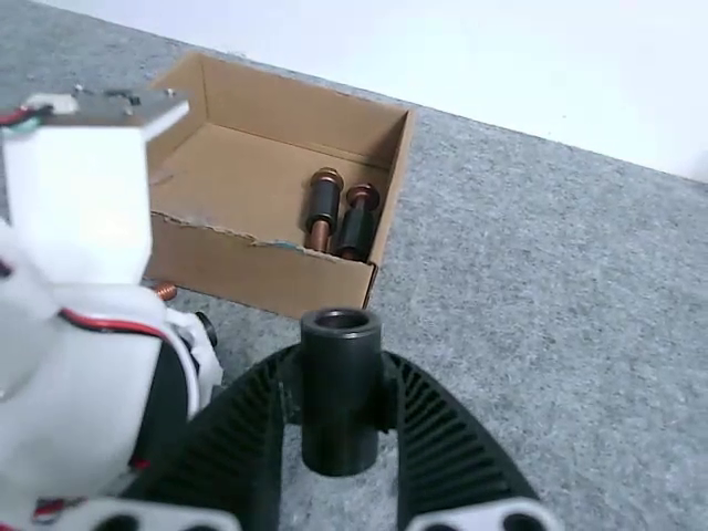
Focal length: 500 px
What's the camera depth reading for point column 135, row 495?
0.07 metres
Can you tell how far point column 132, row 381 is from the camera?
0.12 metres
Measure how much further back point column 477, row 114 is relative to point column 240, row 427.
0.35 metres
depth check: the upright black sleeve at column 335, row 416 vs point column 560, row 62, which is farther
point column 560, row 62
Range to point column 505, row 314?
0.28 metres
Say the depth of point column 331, row 134.
0.34 metres
